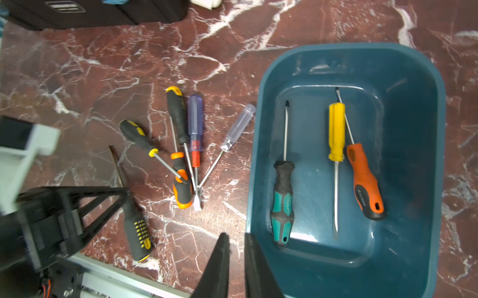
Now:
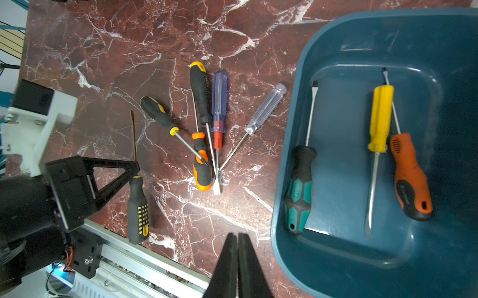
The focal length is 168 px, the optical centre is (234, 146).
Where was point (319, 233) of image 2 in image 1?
[293, 240]
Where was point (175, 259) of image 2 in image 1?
[160, 280]
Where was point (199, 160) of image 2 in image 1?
[179, 179]
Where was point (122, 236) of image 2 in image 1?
[104, 261]
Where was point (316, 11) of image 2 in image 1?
[277, 39]
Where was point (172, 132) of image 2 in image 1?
[151, 154]
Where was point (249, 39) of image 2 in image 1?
[221, 64]
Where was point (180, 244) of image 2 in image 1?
[164, 264]
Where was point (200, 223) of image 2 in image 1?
[182, 241]
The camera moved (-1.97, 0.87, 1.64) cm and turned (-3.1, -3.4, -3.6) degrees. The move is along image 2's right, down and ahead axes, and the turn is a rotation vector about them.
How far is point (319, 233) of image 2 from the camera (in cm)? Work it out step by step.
In image 1: (293, 240)
Lens distortion: small, but non-square pixels can throw off triangulation
Estimated depth ~ 21.0 cm
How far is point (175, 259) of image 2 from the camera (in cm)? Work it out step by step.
In image 1: (160, 280)
Lens distortion: small, but non-square pixels can throw off triangulation
Estimated depth ~ 27.3 cm
